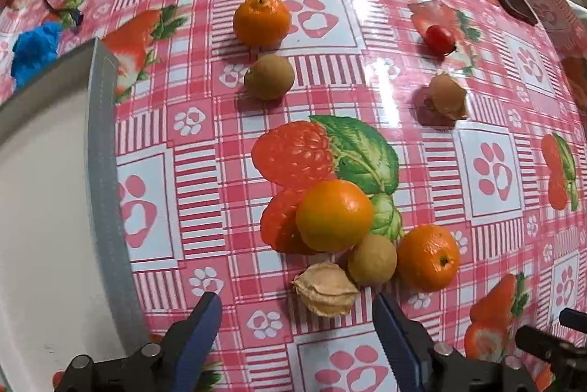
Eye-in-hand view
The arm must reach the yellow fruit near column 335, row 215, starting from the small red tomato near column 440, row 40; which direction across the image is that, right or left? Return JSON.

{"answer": "left"}

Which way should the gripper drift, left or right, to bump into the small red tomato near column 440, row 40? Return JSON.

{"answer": "right"}

